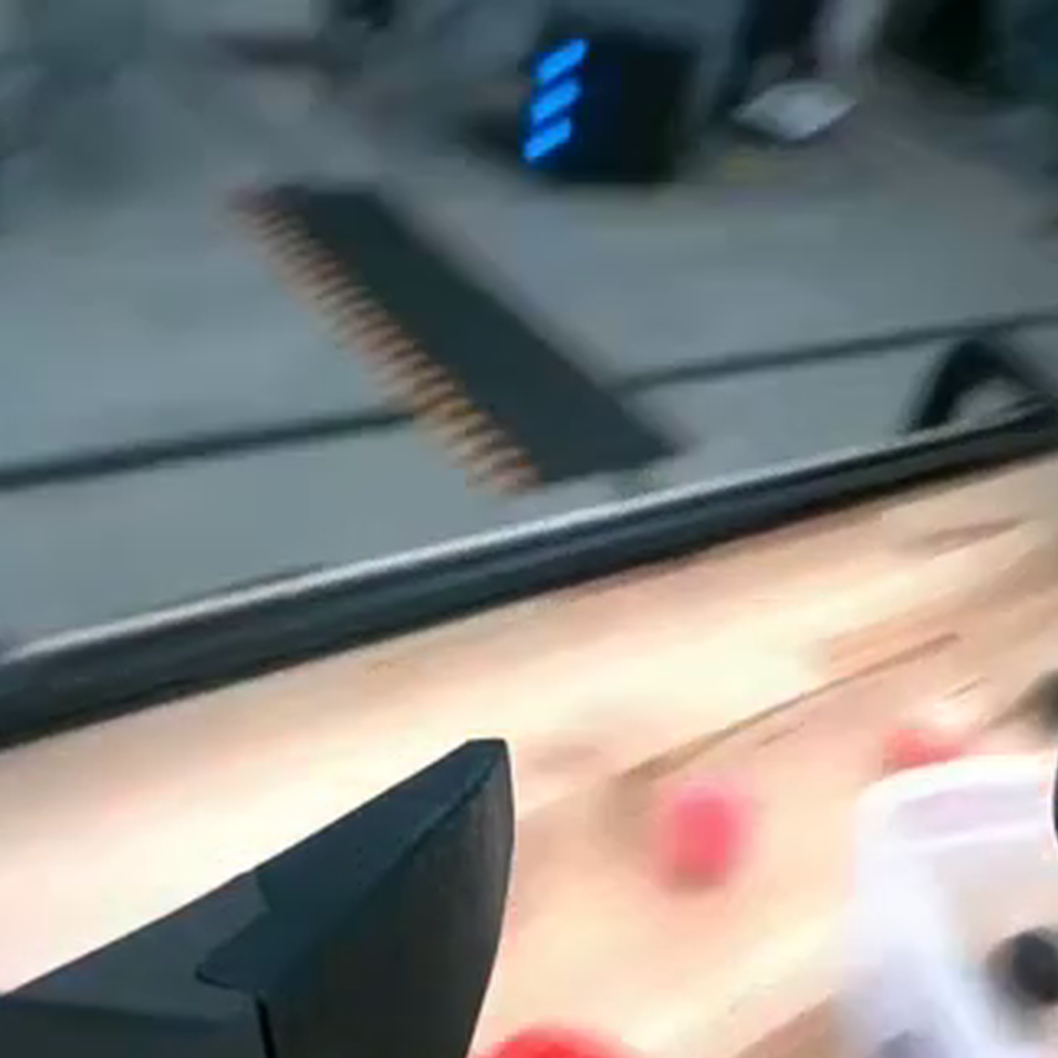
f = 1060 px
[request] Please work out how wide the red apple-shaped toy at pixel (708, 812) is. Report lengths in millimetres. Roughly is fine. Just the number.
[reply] 30
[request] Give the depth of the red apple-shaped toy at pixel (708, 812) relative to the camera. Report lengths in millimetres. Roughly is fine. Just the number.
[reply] 337
